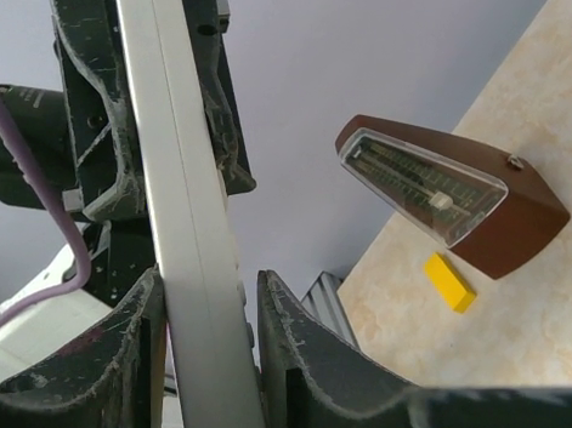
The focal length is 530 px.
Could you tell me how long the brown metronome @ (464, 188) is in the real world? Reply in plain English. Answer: About 19.7 centimetres, I think.
